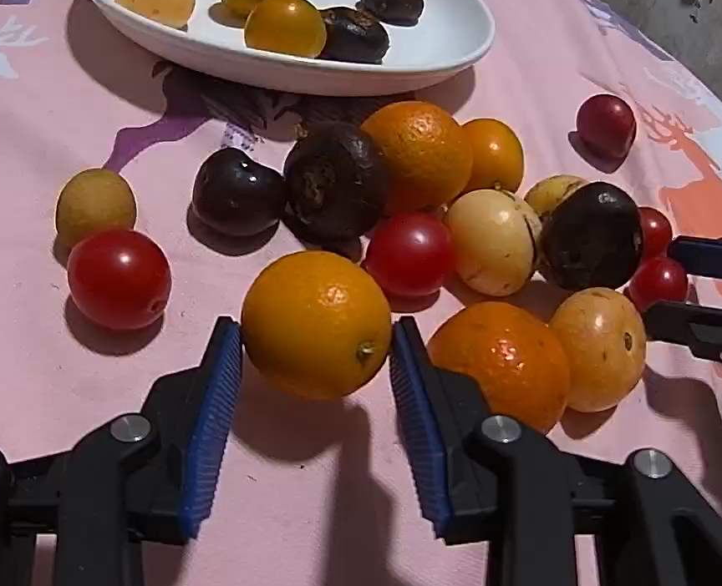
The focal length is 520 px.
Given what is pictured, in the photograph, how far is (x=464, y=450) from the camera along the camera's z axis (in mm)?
82

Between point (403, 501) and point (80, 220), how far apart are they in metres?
0.125

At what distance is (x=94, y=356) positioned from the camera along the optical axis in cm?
13.5

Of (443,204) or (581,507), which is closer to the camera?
(581,507)

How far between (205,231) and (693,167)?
34.6 cm

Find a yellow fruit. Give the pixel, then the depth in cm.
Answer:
(94, 206), 14.0 cm

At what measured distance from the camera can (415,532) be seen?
0.130 metres

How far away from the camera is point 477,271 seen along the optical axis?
17.8cm

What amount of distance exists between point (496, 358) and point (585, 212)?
0.067 meters

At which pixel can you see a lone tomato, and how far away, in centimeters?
(119, 279), 12.6 centimeters

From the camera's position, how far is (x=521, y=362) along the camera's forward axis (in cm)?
13.0

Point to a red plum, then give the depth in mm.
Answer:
[606,124], 264 mm

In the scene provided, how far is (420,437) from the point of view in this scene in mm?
92

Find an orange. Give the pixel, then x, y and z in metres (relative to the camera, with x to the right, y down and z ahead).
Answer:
(316, 324), at (-0.010, 0.007, 0.112)

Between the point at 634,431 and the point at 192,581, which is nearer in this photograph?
the point at 192,581

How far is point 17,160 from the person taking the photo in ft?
0.533

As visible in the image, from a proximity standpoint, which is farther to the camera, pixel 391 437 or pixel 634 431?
pixel 634 431

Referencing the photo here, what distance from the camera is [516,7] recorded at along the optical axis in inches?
16.56

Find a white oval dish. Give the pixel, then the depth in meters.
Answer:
(429, 47), 0.289 meters

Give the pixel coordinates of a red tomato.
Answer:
(660, 283)

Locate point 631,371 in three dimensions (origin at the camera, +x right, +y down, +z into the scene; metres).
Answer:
(0.089, 0.029, 0.153)

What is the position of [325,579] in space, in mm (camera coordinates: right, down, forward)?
(-7, 74, 117)

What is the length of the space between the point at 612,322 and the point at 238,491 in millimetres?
123
